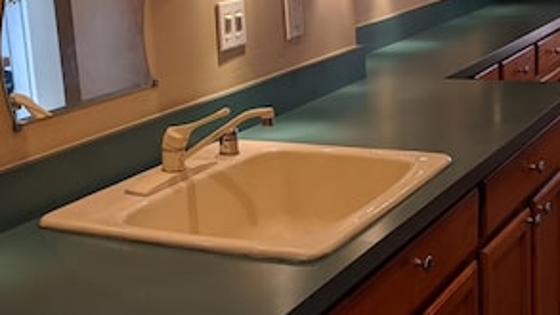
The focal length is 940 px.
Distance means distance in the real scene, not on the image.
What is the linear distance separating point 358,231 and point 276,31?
3.39 feet

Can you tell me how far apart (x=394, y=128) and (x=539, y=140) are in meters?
0.38

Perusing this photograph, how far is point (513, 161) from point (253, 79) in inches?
25.9

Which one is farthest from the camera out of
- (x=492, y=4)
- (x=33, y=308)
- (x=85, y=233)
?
(x=492, y=4)

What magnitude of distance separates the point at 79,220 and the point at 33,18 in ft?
1.22

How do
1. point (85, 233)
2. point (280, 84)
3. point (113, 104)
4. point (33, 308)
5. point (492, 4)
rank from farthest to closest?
point (492, 4), point (280, 84), point (113, 104), point (85, 233), point (33, 308)

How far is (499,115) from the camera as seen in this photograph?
223cm

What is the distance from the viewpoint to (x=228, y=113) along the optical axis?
2048 mm

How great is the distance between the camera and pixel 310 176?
1.99m

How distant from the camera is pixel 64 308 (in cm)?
129

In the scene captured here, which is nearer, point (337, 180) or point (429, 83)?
point (337, 180)

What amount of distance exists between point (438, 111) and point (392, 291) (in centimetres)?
85

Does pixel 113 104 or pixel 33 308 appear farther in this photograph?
pixel 113 104

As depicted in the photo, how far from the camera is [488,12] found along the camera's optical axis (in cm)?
432

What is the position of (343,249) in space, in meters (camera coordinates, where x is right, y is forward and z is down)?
(0.10, 1.43, 0.14)

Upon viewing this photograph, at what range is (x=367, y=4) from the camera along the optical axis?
332 centimetres

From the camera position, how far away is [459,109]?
7.65 feet

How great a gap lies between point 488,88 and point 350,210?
31.0 inches

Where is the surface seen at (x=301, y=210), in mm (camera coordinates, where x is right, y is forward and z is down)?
(45, 2010, 113)

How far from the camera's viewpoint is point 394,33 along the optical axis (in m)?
3.52

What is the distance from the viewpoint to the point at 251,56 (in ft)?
7.59

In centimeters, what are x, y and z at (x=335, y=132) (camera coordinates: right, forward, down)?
(13, 216, -6)

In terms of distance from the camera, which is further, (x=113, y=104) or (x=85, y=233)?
(x=113, y=104)
